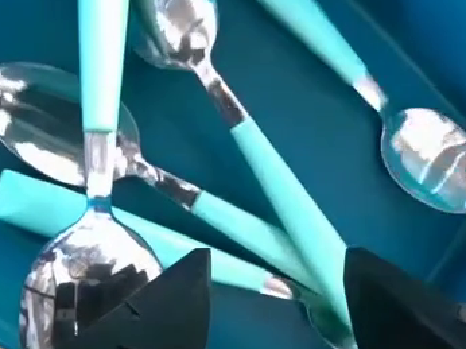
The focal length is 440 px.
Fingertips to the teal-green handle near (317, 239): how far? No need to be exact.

Approximately 7 centimetres.

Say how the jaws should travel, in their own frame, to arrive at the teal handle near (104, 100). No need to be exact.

5 centimetres left, 4 centimetres up and 4 centimetres forward.

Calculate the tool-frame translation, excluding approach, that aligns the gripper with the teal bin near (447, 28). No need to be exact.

7 centimetres right and 6 centimetres up.

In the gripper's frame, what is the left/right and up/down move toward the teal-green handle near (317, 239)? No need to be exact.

2 centimetres right and 2 centimetres down.

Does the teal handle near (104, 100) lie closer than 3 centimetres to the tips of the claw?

No.

